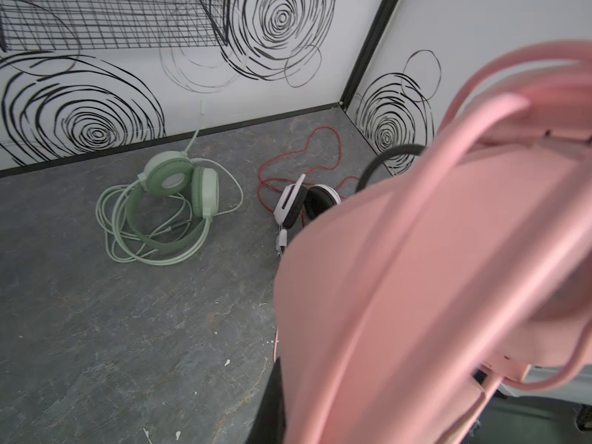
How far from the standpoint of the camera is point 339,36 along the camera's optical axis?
710 millimetres

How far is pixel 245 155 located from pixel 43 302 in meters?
0.496

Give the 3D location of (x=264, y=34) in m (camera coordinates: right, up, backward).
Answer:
(-0.077, 0.422, -0.605)

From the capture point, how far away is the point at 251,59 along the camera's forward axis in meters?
0.634

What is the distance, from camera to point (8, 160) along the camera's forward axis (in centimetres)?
52.5

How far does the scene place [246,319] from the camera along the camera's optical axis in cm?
49.3

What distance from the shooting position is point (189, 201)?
1.892 feet

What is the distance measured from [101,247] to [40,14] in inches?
14.66

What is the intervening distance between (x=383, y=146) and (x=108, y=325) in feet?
2.858

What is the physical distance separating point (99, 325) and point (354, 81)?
0.929 m

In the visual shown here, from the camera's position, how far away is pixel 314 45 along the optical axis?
2.278 feet

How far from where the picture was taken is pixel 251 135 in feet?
2.364

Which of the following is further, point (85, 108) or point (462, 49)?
point (462, 49)

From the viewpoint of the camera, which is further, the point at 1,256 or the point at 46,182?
the point at 46,182

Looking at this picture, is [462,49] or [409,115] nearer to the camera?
[462,49]

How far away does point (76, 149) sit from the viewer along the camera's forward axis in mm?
583

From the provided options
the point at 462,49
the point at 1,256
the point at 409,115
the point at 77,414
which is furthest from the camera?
the point at 409,115

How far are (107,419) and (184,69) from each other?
64.7 centimetres

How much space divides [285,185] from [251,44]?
1.070 ft

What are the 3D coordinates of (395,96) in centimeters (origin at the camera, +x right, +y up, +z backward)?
(30.5, 36.0, -76.9)

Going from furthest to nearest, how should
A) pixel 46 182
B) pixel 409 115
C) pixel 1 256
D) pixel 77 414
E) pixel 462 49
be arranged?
pixel 409 115, pixel 462 49, pixel 46 182, pixel 1 256, pixel 77 414

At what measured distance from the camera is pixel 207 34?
21.46 inches

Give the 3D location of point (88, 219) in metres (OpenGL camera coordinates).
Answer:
(-0.429, 0.003, -0.507)
